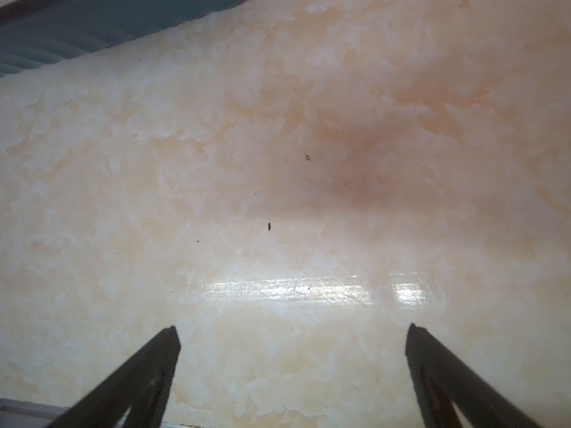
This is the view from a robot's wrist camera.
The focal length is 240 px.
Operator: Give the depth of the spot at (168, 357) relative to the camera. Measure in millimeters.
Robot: Approximately 95 mm.
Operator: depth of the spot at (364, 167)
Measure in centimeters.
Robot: Approximately 17.0 cm.
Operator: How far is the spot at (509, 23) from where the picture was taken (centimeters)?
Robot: Approximately 14.2 cm.
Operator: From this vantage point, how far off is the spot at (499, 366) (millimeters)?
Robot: Approximately 167 mm.
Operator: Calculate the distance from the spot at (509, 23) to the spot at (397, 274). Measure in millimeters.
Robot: Approximately 163 mm.
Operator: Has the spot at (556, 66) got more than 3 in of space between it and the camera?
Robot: Yes.
